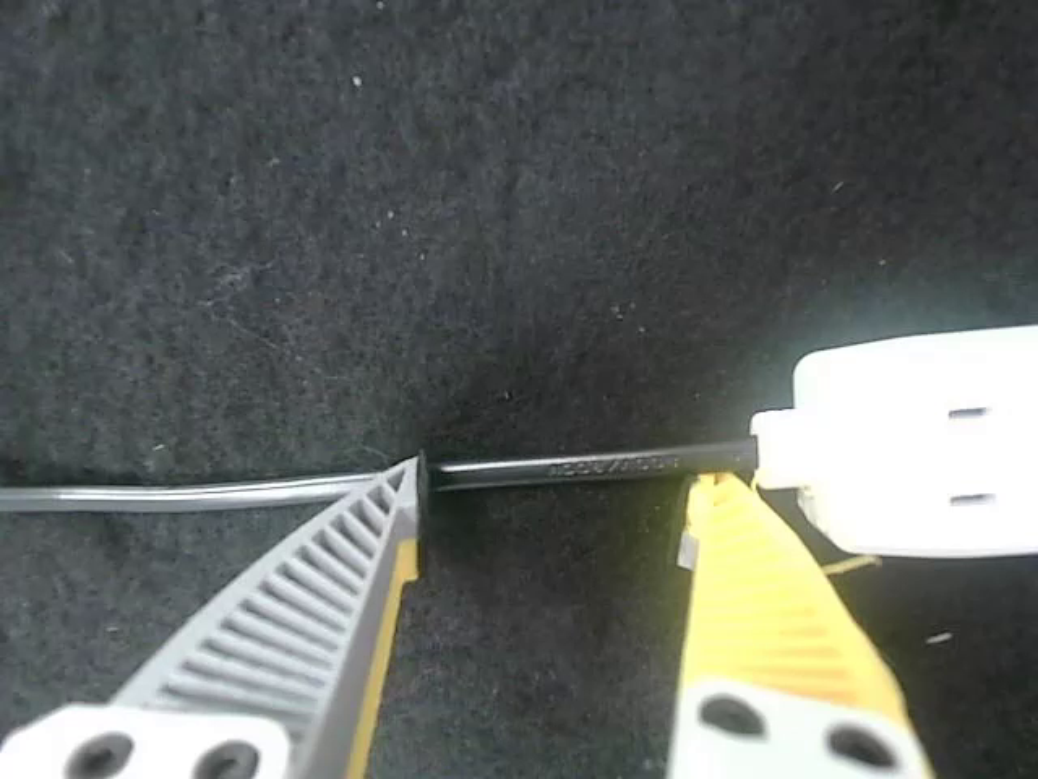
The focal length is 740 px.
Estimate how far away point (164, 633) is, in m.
0.131
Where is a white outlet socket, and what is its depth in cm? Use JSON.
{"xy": [918, 443], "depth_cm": 9.9}
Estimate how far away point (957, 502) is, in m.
0.100
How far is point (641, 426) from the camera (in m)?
0.119
